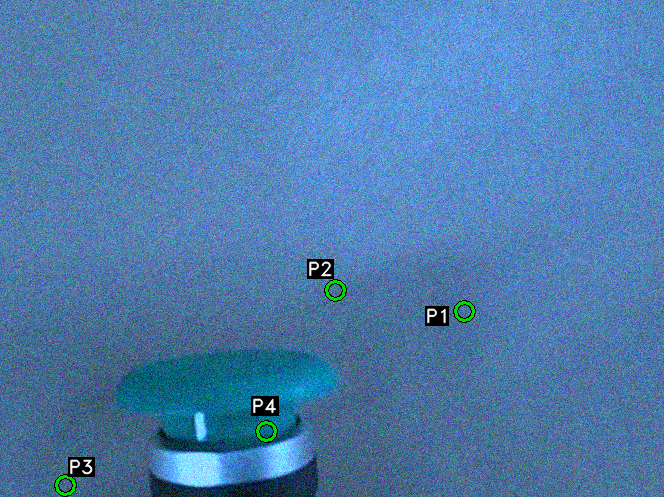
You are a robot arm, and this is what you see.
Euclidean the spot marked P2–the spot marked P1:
3.2 cm
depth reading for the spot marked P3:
19.0 cm
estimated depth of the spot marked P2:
19.2 cm
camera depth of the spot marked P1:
19.5 cm
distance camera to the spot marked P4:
12.9 cm
